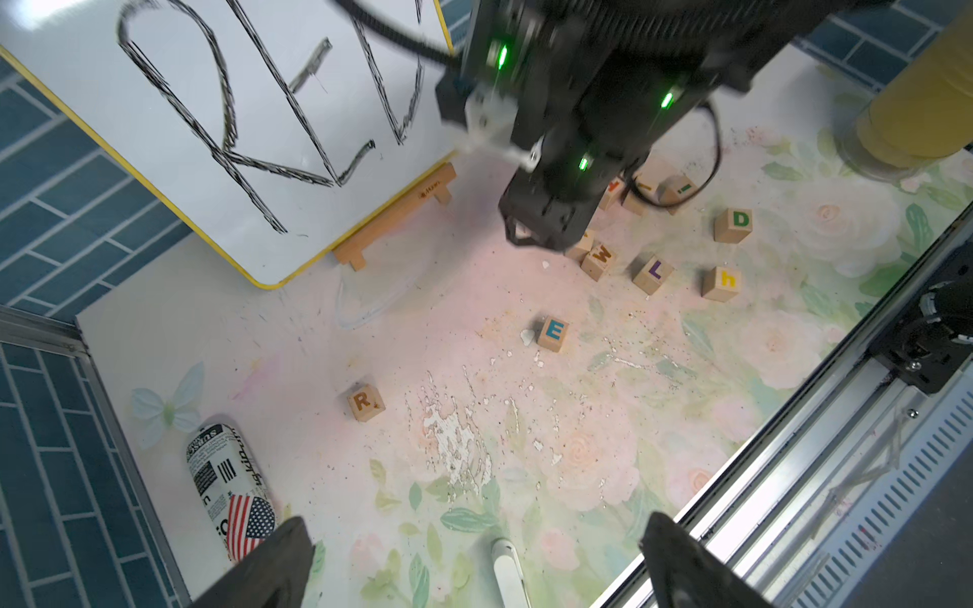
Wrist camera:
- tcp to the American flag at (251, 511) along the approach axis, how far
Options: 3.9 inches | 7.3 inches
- 7.3 inches
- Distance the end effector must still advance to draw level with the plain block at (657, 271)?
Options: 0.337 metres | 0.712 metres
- 0.337 metres
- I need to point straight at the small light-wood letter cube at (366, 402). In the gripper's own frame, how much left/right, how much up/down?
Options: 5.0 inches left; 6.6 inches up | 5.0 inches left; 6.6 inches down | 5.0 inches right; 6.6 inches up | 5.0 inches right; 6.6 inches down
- 5.0 inches left; 6.6 inches down
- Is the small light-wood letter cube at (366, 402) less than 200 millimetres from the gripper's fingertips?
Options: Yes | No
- No
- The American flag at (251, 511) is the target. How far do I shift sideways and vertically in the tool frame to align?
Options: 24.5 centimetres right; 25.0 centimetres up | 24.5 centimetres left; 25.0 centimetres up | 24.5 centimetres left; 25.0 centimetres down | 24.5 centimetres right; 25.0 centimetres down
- 24.5 centimetres left; 25.0 centimetres down
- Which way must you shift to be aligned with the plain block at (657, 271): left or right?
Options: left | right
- right
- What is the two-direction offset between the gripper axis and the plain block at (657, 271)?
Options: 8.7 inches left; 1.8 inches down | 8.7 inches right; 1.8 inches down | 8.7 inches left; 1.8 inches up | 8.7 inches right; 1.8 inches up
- 8.7 inches right; 1.8 inches down
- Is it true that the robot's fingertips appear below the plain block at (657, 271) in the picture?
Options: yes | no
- yes
